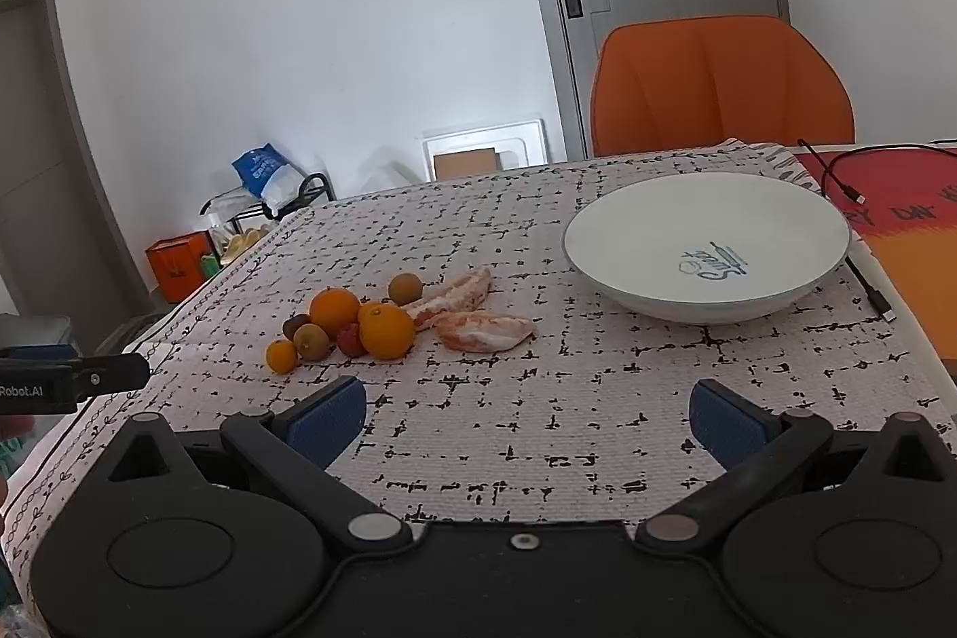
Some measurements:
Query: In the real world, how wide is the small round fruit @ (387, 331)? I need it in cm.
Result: 3.7 centimetres
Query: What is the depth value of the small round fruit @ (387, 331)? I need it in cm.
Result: 32.4 centimetres
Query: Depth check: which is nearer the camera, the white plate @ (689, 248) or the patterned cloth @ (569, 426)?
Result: the patterned cloth
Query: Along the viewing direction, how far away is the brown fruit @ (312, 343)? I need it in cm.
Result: 34.0 centimetres
